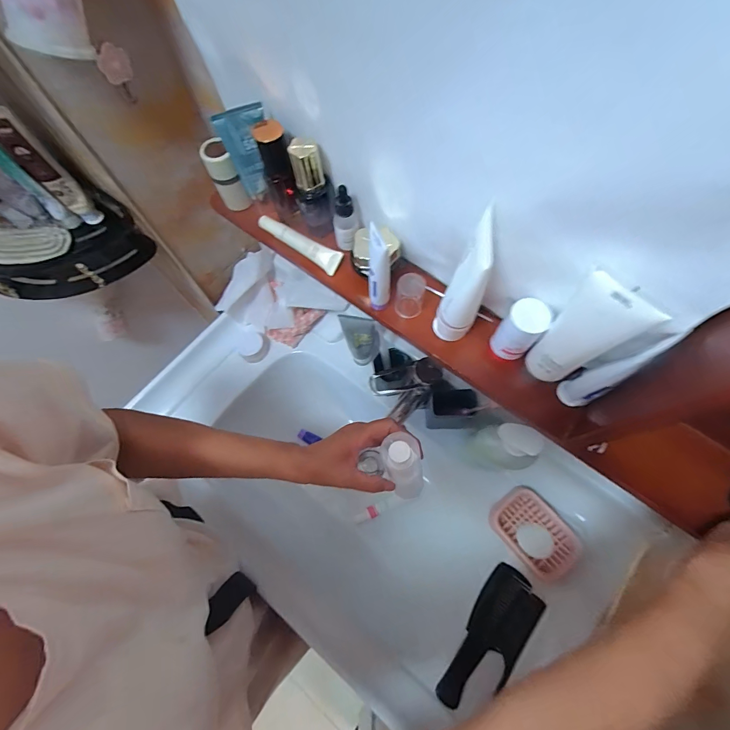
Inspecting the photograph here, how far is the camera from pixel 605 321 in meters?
0.264

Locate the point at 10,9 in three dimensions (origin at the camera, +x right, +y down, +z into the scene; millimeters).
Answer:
(-293, -294, 294)

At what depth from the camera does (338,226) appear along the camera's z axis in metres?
0.408

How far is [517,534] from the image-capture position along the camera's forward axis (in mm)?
564

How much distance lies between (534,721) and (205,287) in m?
0.746

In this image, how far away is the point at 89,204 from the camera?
56.4cm

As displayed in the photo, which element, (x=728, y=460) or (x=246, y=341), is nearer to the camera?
(x=728, y=460)

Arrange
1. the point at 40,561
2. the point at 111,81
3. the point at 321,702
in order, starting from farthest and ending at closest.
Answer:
the point at 321,702 > the point at 111,81 > the point at 40,561

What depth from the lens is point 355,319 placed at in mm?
552

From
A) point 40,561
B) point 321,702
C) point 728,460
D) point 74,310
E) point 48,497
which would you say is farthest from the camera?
point 321,702

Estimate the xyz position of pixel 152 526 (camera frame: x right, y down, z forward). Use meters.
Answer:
(-0.177, 0.135, 0.296)

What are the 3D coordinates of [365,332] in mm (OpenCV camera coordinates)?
(0, -54, 588)

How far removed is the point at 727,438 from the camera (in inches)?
13.86

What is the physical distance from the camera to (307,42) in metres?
0.324

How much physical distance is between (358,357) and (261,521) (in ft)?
1.207

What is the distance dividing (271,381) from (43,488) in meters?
0.472

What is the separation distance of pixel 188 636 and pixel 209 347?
19.71 inches

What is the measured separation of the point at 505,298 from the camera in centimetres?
36.3

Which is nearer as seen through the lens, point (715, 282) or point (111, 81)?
point (715, 282)

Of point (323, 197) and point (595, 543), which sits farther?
point (595, 543)

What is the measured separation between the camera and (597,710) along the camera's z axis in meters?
0.235

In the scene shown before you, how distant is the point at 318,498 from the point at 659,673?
22.00 inches

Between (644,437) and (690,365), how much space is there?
0.159 metres
